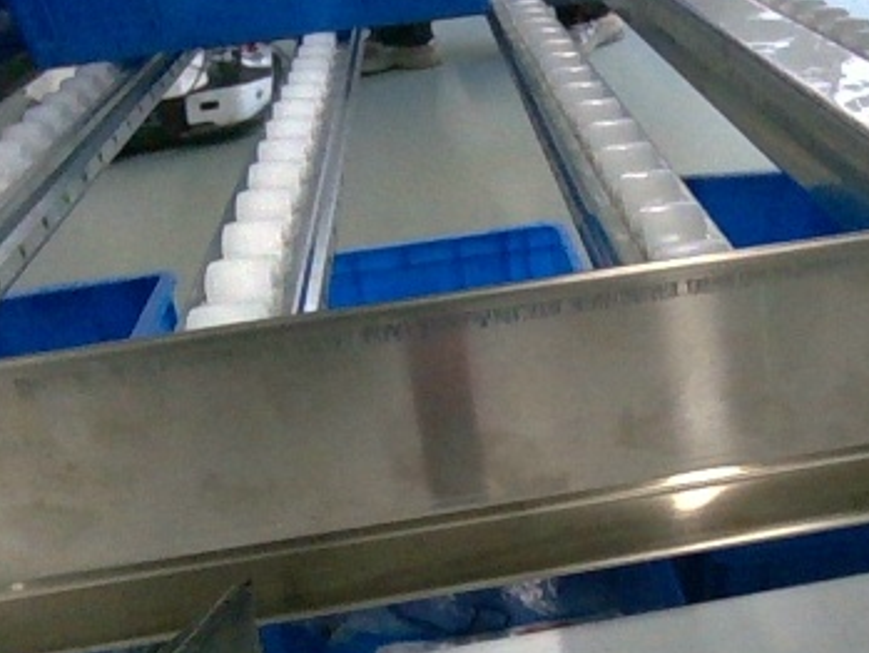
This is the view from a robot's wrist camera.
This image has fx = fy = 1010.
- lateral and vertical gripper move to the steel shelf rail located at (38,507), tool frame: 14.4 cm to the left / 7.8 cm down
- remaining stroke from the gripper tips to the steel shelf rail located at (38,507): 13.4 cm
